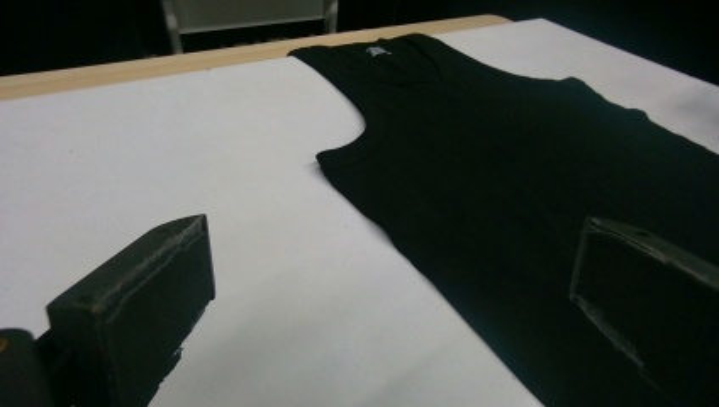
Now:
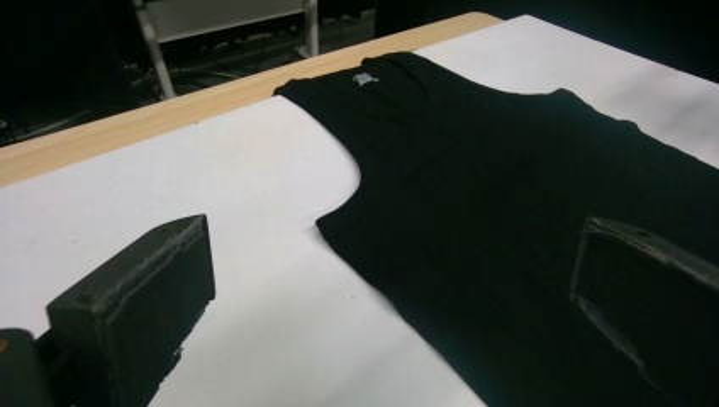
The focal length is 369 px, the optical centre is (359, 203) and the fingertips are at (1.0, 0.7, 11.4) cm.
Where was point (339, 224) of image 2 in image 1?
[339, 162]
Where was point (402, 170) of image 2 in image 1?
[407, 125]
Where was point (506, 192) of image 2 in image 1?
[510, 154]
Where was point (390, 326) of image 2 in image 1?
[383, 253]
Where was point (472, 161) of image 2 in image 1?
[478, 126]
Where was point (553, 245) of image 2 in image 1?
[555, 202]
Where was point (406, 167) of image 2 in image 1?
[411, 123]
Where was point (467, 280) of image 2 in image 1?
[465, 222]
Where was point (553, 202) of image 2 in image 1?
[558, 167]
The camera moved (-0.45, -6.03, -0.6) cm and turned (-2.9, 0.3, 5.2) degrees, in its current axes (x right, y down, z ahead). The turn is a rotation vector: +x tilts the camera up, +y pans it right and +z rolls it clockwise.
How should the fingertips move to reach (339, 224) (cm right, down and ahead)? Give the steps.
Same point in image 1: (339, 162)
Lens distortion: small
Corrected for the turn = (339, 162) rotated by (2.9, -0.3, -5.2) degrees = (332, 145)
Disparity in y = 145 - 224 = -79 px
Pixels from centre = 145 - 203 = -58 px
Depth = (focal length · move down - pixels from centre · move ahead) / disparity = (369 · (-6.03) - (-58) · (-0.6)) / (-79) = (-2225.07 - 34.8) / (-79) = -2259.87 / (-79) = 28.6 cm
Right of the camera = (x - centre x) · depth / focal length = (339 - 359) · 28.6 / 369 = -1.6 cm
Down from the camera = (y - centre y) · depth / focal length = (224 - 203) · 28.6 / 369 = 1.6 cm
From the fingertips = (right, down, depth) - fingertips = (-1.6, 1.6, 28.6) - (1.0, 0.7, 11.4) = (-2.6, 0.9, 17.2) cm
Would closing now pinch that exact spot? no
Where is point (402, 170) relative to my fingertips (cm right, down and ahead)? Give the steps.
Same point in image 1: (407, 125)
Lens distortion: small
Corrected for the turn = (407, 125) rotated by (2.9, -0.3, -5.2) degrees = (397, 101)
Disparity in y = 101 - 170 = -69 px
Pixels from centre = 101 - 203 = -102 px
Depth = (focal length · move down - pixels from centre · move ahead) / disparity = (369 · (-6.03) - (-102) · (-0.6)) / (-69) = (-2225.07 - 61.2) / (-69) = -2286.27 / (-69) = 33.1 cm
Right of the camera = (x - centre x) · depth / focal length = (402 - 359) · 33.1 / 369 = 3.9 cm
Down from the camera = (y - centre y) · depth / focal length = (170 - 203) · 33.1 / 369 = -3.0 cm
From the fingertips = (right, down, depth) - fingertips = (3.9, -3.0, 33.1) - (1.0, 0.7, 11.4) = (2.9, -3.7, 21.7) cm
Would closing now pinch that exact spot? no
